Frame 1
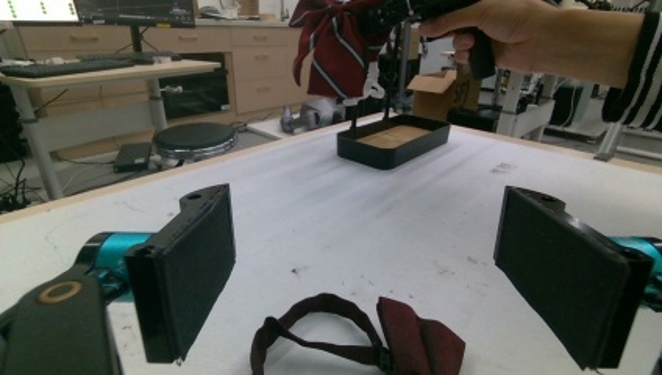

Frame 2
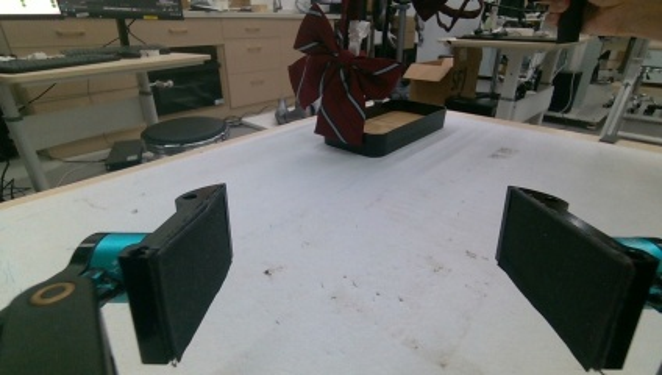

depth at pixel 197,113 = 2.71 metres
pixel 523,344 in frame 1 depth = 0.20 metres
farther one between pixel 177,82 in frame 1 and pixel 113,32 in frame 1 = pixel 177,82 in frame 1
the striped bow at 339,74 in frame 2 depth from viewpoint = 0.39 metres
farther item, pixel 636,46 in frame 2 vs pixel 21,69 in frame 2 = pixel 636,46 in frame 2
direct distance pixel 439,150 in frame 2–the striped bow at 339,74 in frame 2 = 0.16 metres
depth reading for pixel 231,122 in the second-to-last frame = 2.92 metres
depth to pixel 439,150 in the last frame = 0.44 metres
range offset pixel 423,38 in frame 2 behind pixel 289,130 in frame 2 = 2.91 metres
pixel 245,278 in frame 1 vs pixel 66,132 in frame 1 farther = pixel 66,132 in frame 1
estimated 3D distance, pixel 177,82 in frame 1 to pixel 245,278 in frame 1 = 2.61 metres
